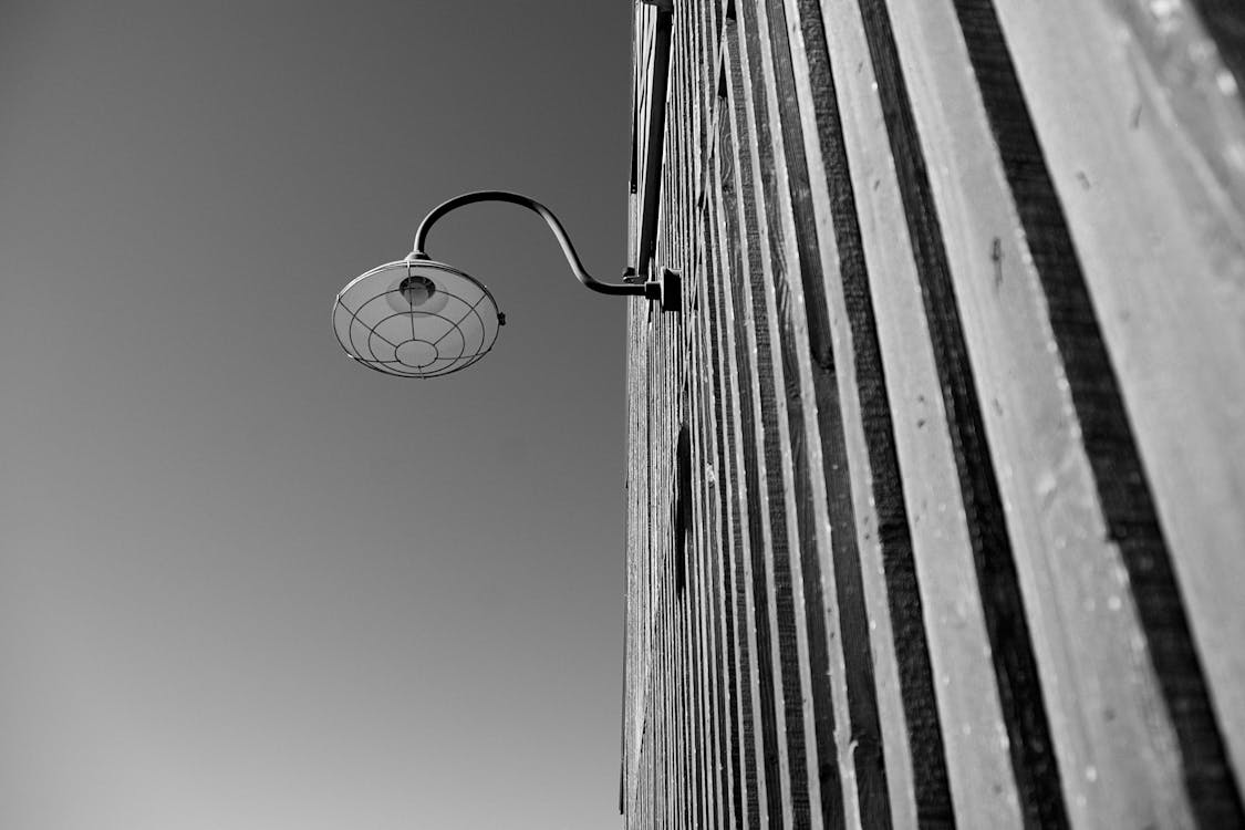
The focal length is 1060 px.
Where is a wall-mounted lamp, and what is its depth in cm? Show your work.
Location: (452, 302)
Edges: (335, 328), (674, 272)
Span in pixels = sqrt((674 - 335)**2 + (328 - 272)**2) = 344 px
Actual span ~ 70.2 cm
Depth = focal length * actual span / span in pixels = 1060 * 70.2 / 344 = 216.3 cm
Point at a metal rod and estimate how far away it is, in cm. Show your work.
Location: (548, 220)
Edges: (438, 206), (650, 290)
Span in pixels = sqrt((650 - 438)**2 + (290 - 206)**2) = 228 px
Actual span ~ 46.7 cm
Depth = focal length * actual span / span in pixels = 1060 * 46.7 / 228 = 217.1 cm
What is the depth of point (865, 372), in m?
0.813
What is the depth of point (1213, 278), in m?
0.624
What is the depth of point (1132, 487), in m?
0.647
